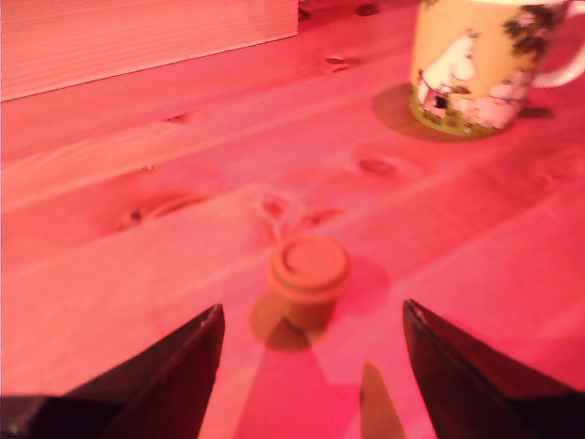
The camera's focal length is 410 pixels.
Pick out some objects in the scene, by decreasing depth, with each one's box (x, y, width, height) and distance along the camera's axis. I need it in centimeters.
1. wooden box: [2, 0, 296, 101]; 28.4 cm
2. yellow moomin mug: [410, 0, 175, 136]; 23.0 cm
3. small orange cup: [268, 235, 82, 96]; 14.2 cm

